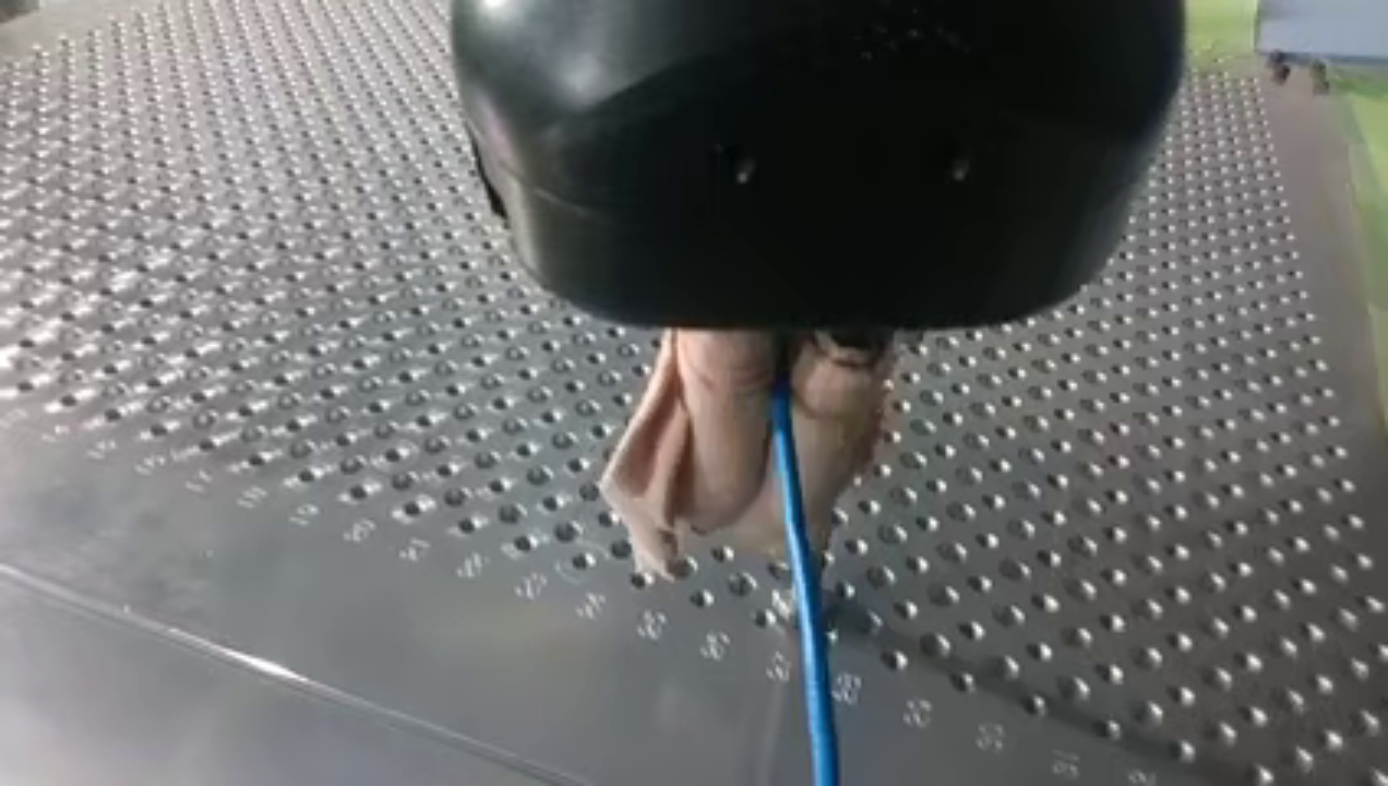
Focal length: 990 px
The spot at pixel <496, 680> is 0 cm above the table.
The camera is 24 cm above the table.
